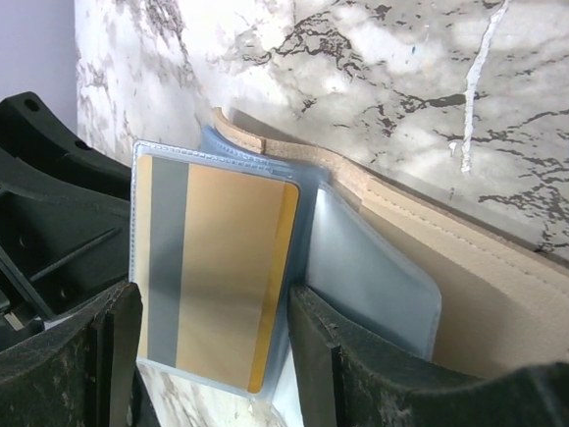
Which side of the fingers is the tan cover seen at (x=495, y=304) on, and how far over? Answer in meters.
right 0.061 m
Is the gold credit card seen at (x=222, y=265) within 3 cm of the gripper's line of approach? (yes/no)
yes
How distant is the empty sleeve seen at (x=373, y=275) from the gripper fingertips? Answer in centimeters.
5.7 cm
